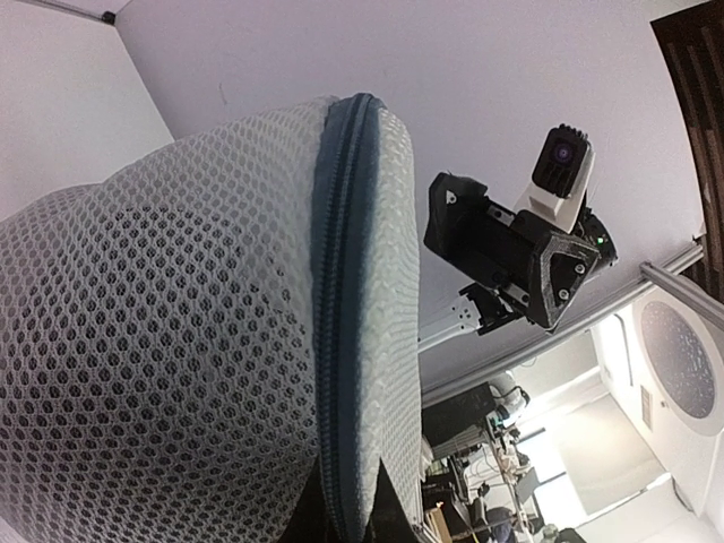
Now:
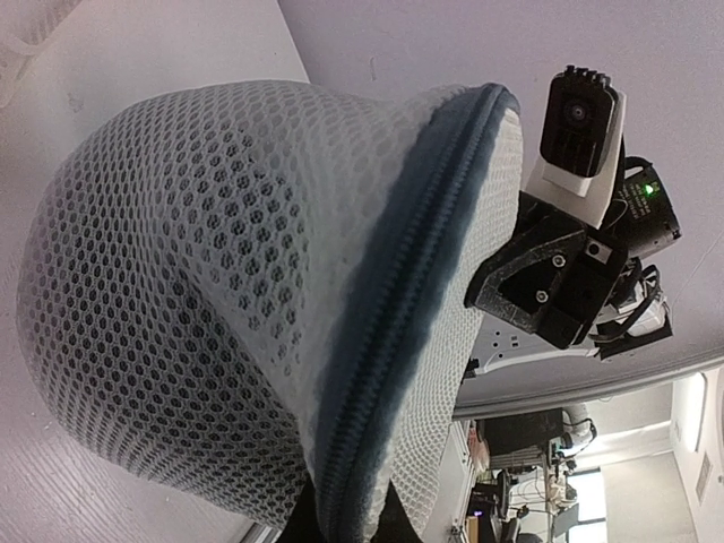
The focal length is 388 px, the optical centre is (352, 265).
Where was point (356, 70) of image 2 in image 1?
[207, 98]
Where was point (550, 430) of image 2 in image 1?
[483, 406]
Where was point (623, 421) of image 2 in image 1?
[553, 379]
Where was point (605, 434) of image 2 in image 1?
[539, 396]
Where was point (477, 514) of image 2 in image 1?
[439, 504]
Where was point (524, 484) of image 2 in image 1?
[475, 464]
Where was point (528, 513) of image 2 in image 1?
[489, 489]
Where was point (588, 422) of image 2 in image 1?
[518, 389]
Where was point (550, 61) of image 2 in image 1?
[397, 53]
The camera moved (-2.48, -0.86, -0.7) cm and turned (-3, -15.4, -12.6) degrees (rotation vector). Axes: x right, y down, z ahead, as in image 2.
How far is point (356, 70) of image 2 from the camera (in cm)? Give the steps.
Same point in image 1: (207, 98)
Lens distortion: too large to triangulate
Estimated depth ≈ 66.5 cm
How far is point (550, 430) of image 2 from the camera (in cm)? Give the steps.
Same point in image 1: (483, 406)
Lens distortion: too large to triangulate
Estimated depth ≈ 183.6 cm
